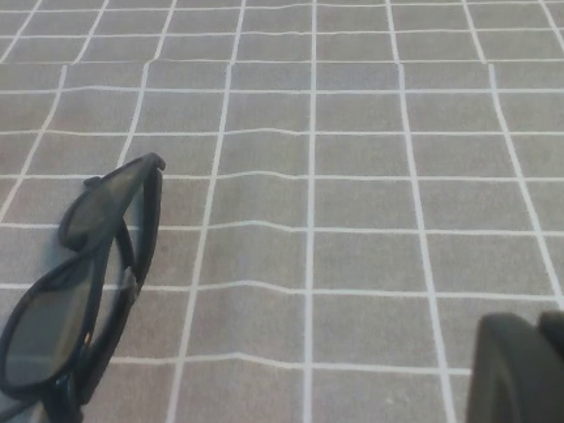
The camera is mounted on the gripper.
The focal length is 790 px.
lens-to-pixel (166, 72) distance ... 491 mm.
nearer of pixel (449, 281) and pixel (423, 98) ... Pixel (449, 281).
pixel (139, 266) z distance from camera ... 347 mm.
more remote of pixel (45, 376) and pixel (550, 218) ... Pixel (550, 218).
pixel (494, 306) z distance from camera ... 330 mm.
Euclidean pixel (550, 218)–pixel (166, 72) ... 244 mm.
